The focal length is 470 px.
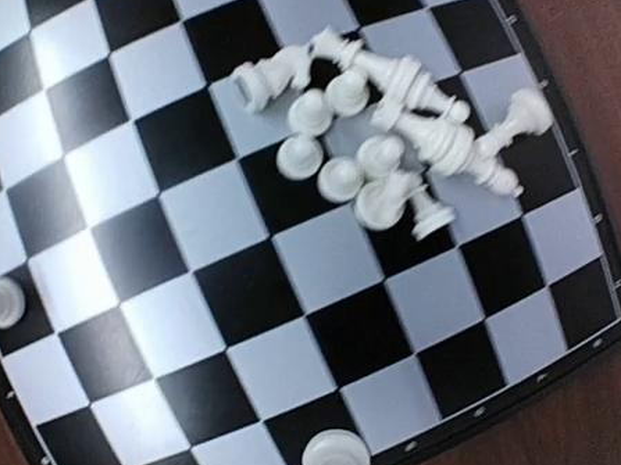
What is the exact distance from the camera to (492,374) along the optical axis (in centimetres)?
17.6

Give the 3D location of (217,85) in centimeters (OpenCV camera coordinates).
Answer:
(-3.6, -5.6, 17.3)

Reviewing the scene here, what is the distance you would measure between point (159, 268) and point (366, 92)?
0.101 meters

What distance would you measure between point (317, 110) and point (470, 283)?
88 mm

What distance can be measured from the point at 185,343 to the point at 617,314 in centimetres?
18.5

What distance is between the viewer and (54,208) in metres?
0.168

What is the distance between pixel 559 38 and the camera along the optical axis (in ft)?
0.649

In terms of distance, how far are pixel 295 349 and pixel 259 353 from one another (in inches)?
0.54

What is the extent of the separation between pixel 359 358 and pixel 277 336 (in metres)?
0.032

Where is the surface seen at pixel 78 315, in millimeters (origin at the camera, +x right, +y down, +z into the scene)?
(-91, 32, 168)

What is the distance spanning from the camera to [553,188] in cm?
17.8

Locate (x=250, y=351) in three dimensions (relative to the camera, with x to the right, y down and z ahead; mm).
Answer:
(-22, 44, 171)

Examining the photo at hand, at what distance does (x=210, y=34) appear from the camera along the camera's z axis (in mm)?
173

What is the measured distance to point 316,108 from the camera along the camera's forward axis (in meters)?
0.170

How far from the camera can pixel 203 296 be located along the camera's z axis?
0.560 feet

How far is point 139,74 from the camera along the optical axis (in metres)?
0.171

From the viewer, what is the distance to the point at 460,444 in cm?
19.1

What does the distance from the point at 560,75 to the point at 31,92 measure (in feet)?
0.786
